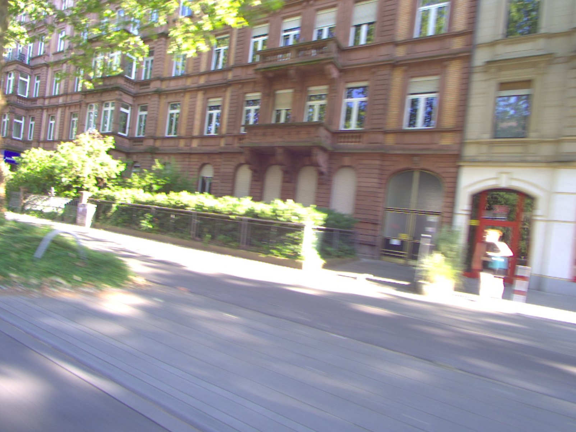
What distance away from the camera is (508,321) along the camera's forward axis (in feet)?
23.2

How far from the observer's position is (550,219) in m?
12.7

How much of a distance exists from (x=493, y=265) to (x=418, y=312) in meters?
3.20

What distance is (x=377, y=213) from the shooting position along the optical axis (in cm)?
1570

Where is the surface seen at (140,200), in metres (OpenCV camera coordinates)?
(-6.20, -0.64, 14.79)

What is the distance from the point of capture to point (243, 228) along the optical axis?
1220 centimetres

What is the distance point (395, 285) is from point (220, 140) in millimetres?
13902

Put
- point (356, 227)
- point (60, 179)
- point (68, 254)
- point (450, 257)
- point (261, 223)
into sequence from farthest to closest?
point (60, 179) > point (356, 227) > point (261, 223) > point (450, 257) > point (68, 254)

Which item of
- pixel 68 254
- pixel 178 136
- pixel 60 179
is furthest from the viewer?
pixel 178 136

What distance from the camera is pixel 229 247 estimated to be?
12.0 m

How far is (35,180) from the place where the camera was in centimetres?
1946

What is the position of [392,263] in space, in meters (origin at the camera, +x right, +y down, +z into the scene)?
(4.46, 1.96, 15.29)

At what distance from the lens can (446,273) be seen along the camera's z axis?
904 cm

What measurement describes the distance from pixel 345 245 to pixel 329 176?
149 inches

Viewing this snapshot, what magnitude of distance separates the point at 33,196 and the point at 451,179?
2078 cm

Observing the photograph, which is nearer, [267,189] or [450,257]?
[450,257]

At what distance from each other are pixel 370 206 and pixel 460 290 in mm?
5845

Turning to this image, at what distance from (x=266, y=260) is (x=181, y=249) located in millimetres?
3110

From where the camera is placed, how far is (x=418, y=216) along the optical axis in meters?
15.2

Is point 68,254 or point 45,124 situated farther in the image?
point 45,124

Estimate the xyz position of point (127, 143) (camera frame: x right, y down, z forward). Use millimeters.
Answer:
(-11026, -4804, 24067)

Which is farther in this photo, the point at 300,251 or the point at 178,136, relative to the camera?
the point at 178,136

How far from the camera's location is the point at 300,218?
11308 millimetres
